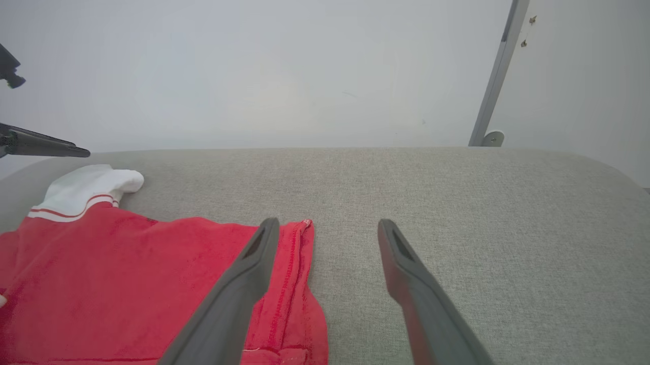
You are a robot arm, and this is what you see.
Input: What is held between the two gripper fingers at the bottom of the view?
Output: Nothing; the fingers are open.
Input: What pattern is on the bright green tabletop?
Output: The tabletop is grey, not bright green.
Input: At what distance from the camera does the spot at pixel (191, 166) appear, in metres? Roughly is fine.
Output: approximately 0.39 meters
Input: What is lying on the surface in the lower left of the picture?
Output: It is a red piece of fabric with a white part at one end, which looks like a garment.
